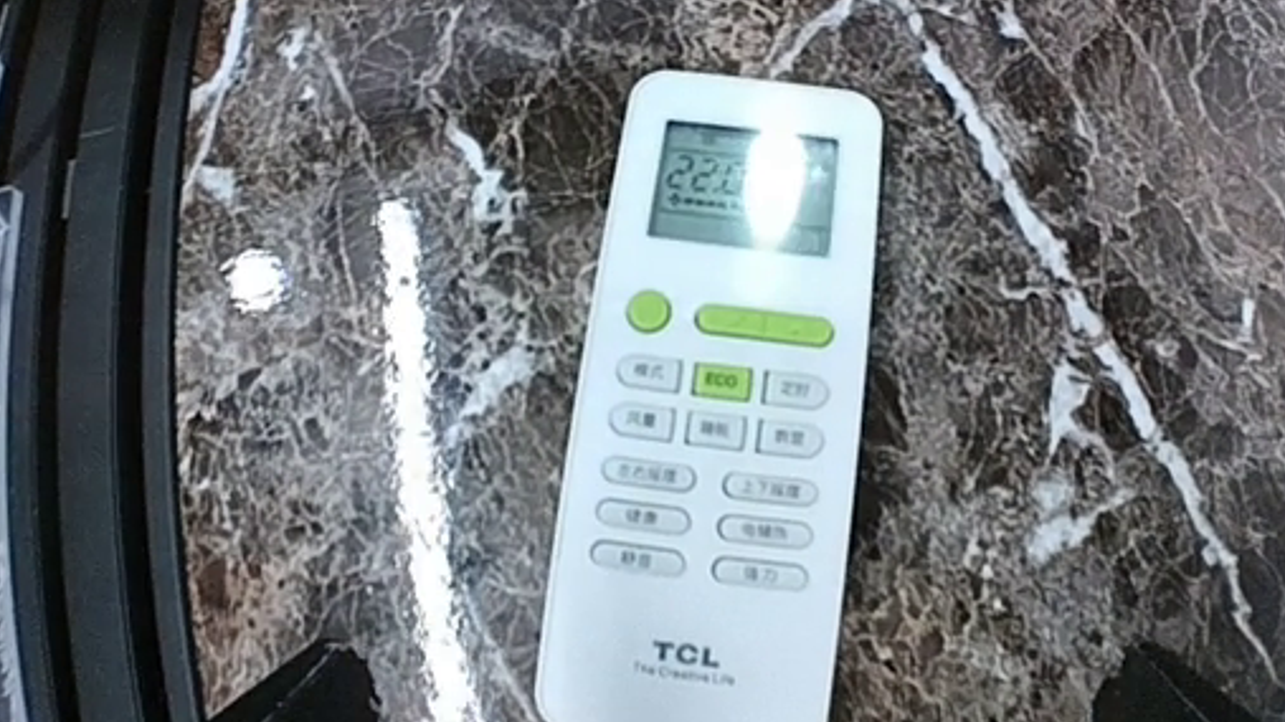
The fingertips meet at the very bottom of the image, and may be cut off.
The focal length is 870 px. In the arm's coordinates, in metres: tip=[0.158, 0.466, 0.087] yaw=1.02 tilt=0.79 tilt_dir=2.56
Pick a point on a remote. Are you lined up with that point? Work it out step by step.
Remote: pixel (700, 540)
Going straight down, the gripper lands at: (730, 652)
Gap right in the image ≈ -0.005 m
Gap up in the image ≈ 0.022 m
Image right, in the arm's axes = (cos(yaw), sin(yaw)) = (cos(1.02), sin(1.02)) = (0.523, 0.852)
Image up, in the arm's axes = (-sin(yaw), cos(yaw)) = (-0.852, 0.523)
Move = gap right × image right + gap up × image up = -0.005 × (0.523, 0.852) + 0.022 × (-0.852, 0.523) = (-0.021, 0.007) m
Target = tip + move = (0.158, 0.466) + (-0.021, 0.007) = (0.137, 0.473) m
Distance to move = √((-0.021)² + 0.007²) = 0.022 m
Lined up (within 0.02 m)? 0.022 ≥ 0.02, so no
